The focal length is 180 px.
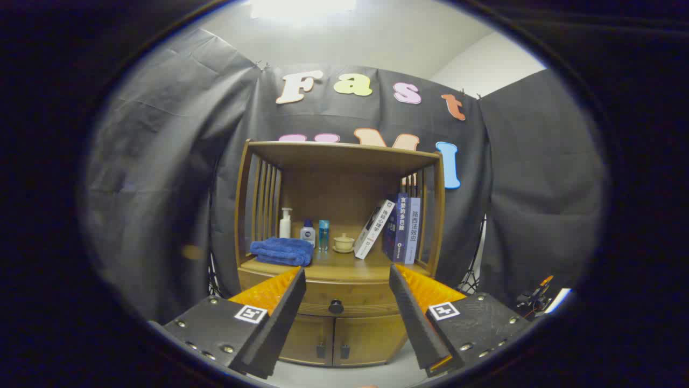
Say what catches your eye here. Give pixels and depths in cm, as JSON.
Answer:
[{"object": "shut drawer", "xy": [337, 299], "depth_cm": 38.6}]

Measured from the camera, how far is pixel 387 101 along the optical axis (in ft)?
3.038

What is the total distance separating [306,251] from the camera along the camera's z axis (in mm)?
494

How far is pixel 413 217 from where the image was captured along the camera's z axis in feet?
1.761

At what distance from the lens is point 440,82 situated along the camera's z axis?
3.575 feet

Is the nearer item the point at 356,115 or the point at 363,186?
the point at 363,186

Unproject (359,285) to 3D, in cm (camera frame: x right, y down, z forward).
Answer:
(2.7, 24.3, 39.5)

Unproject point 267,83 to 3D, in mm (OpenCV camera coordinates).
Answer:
(-530, -874, 801)

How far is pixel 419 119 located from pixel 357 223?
80.6 centimetres

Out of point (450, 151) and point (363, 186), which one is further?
point (450, 151)

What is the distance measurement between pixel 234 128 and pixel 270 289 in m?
0.999

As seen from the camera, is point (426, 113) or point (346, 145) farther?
point (426, 113)

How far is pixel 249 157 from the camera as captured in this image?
0.422 meters

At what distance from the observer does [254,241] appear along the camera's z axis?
19.04 inches

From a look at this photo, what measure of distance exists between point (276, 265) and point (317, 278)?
13.2cm

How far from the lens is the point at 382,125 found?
2.904ft

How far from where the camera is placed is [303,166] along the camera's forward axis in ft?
2.192

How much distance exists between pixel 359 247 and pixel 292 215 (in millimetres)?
344
